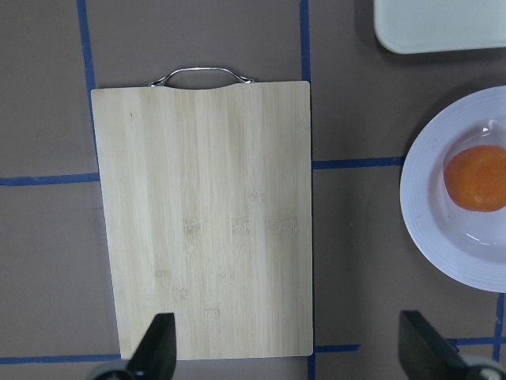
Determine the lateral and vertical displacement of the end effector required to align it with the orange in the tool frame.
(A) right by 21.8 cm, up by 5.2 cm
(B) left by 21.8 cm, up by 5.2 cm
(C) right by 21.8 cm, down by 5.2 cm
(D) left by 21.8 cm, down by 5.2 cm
A

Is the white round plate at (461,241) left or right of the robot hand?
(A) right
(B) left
A

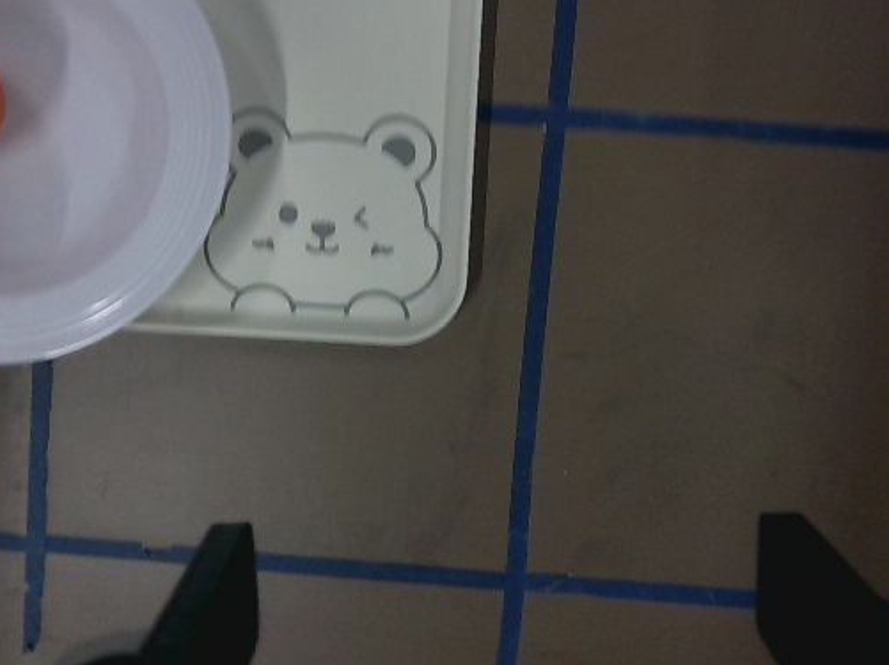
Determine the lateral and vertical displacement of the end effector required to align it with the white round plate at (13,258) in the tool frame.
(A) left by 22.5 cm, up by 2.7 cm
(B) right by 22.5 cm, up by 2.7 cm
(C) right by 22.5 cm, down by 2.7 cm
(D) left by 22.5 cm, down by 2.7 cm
A

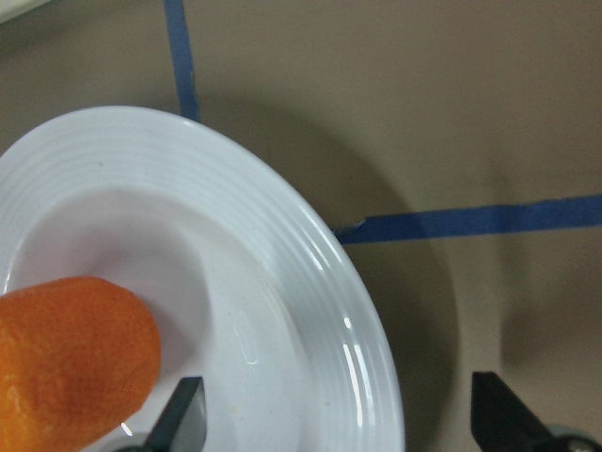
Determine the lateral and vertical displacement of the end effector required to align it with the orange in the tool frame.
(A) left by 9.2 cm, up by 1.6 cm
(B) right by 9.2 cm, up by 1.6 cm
A

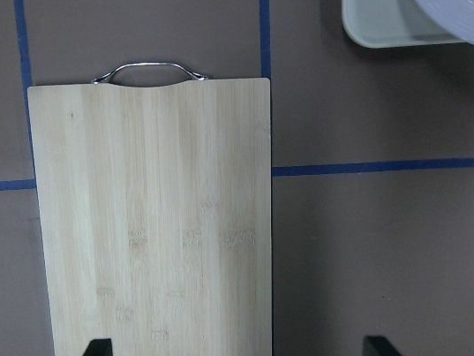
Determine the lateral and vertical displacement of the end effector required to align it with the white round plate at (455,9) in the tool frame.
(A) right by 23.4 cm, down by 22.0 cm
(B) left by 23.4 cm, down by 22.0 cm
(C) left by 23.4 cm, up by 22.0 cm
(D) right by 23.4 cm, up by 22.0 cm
D

